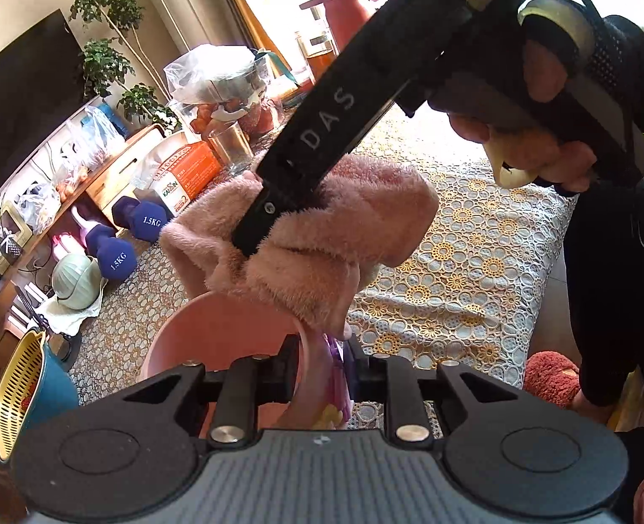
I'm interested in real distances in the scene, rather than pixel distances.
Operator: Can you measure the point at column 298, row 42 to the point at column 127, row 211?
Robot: 39.6 cm
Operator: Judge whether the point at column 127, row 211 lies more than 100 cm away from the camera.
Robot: no
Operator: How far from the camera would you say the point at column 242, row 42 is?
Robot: 130.3 cm
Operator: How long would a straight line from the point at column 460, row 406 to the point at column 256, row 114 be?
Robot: 56.9 cm
